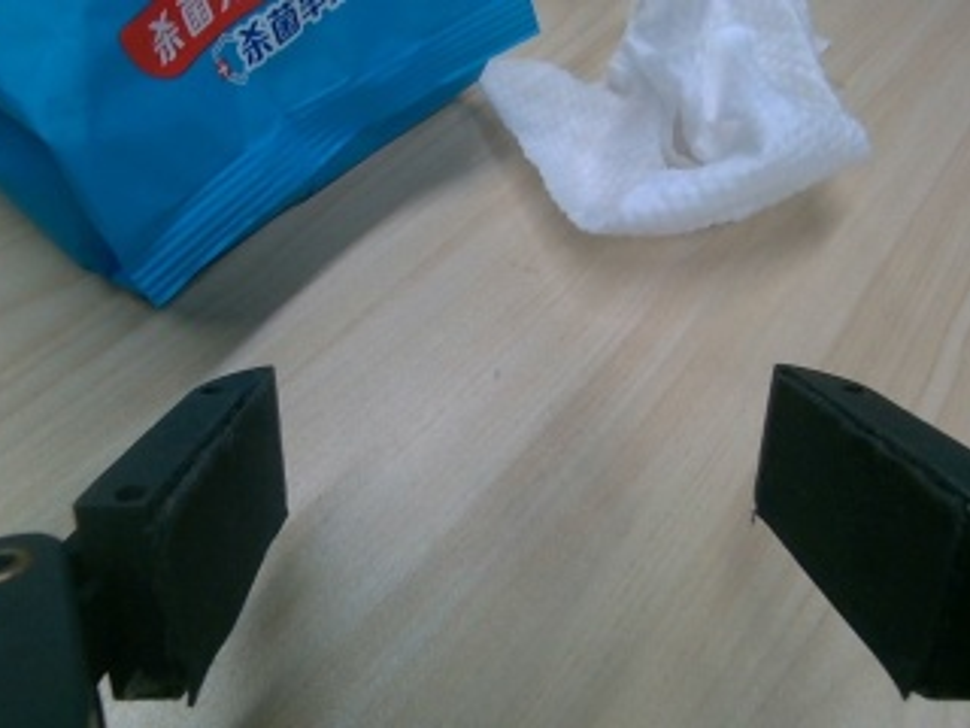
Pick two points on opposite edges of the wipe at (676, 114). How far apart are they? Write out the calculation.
Real size ≈ 8.3 cm
Edges: (541, 171), (816, 57)
Size in the image = √((816 − 541)² + (171 − 57)²) = 298 px
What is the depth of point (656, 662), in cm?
11.8
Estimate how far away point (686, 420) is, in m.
0.146
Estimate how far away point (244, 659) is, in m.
0.109
